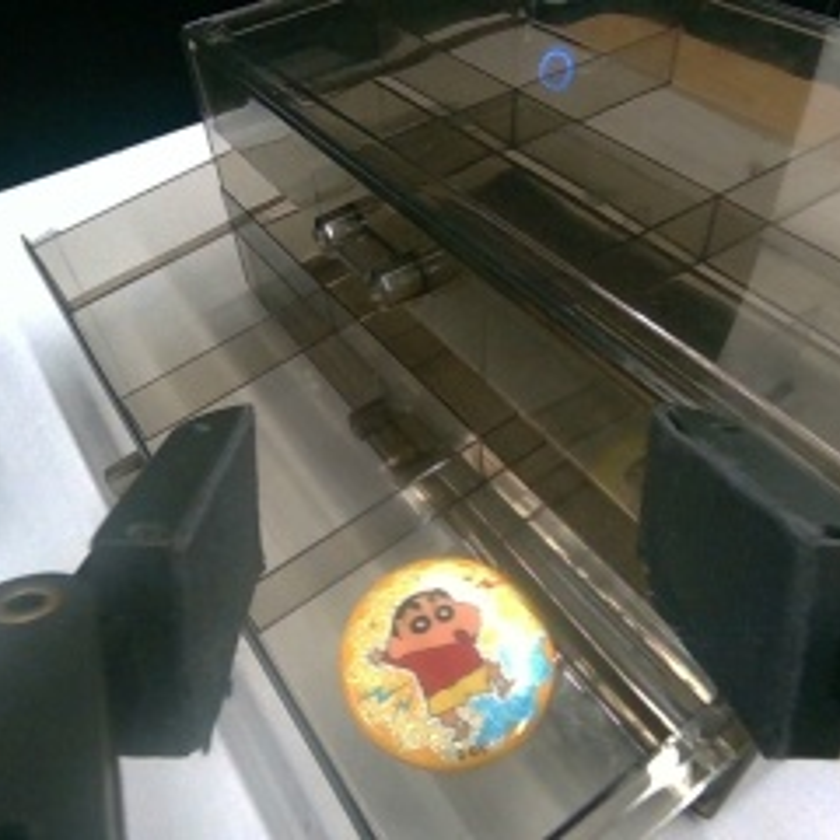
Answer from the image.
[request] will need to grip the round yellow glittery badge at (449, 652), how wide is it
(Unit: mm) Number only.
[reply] 40
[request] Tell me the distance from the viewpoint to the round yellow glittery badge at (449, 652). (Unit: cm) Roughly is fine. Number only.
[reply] 15
